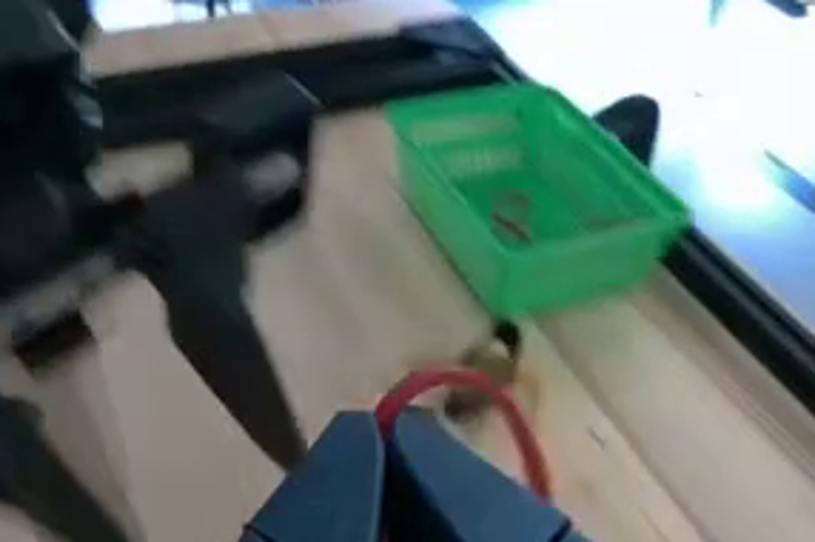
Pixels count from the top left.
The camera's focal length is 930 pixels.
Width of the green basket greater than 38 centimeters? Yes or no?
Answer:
no
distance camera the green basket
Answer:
56 centimeters
